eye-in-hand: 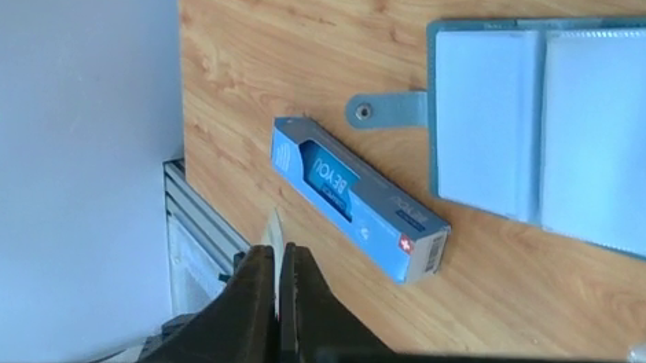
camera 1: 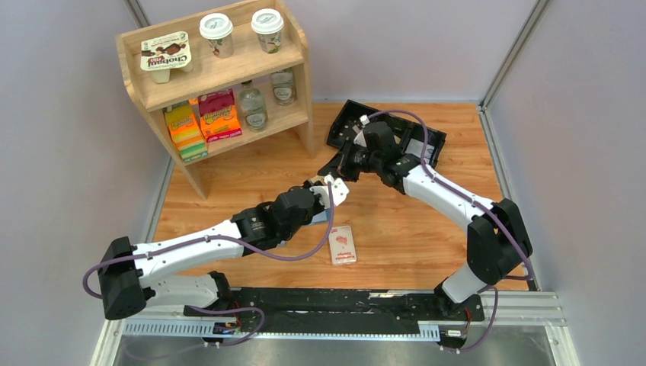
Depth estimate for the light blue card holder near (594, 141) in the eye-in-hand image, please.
Approx. 26.0 cm
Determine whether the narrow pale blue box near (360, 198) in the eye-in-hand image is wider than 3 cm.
Yes
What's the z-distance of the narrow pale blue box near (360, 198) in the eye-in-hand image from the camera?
Approx. 38.2 cm
